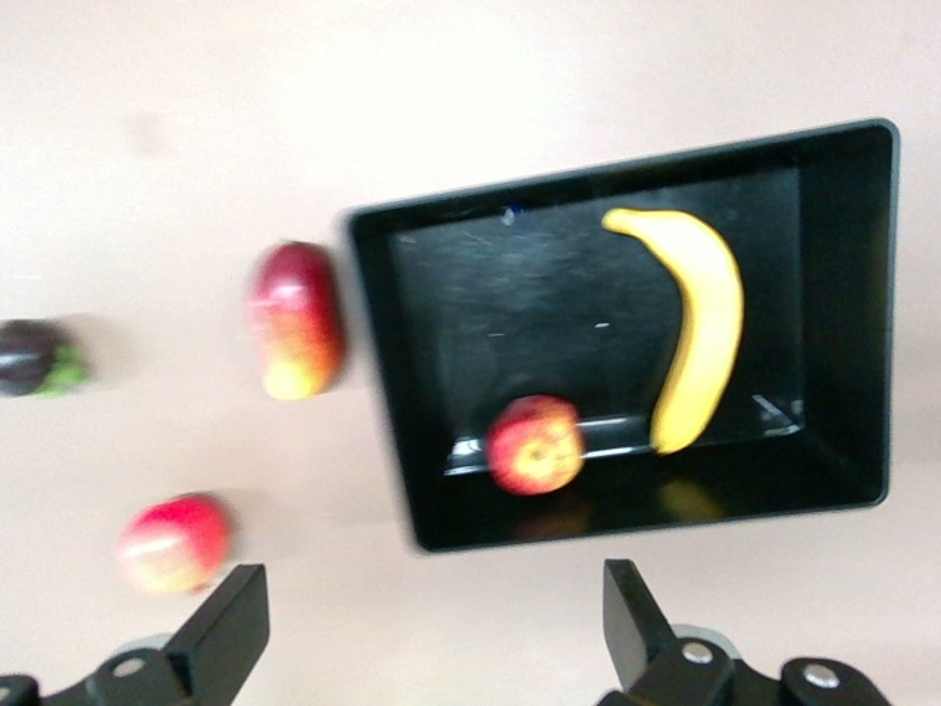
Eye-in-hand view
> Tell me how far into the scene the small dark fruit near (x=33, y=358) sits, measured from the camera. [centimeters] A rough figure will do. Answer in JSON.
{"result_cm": 44}
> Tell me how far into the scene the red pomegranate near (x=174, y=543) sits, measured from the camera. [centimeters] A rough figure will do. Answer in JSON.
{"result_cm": 46}
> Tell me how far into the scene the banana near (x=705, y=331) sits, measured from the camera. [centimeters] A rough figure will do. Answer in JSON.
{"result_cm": 41}
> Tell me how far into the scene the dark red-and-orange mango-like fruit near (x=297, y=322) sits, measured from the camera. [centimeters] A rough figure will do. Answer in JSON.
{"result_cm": 41}
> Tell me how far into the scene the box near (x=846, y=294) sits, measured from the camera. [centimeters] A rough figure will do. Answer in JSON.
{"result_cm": 38}
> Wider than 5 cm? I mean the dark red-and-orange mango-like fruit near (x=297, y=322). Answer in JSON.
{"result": true}
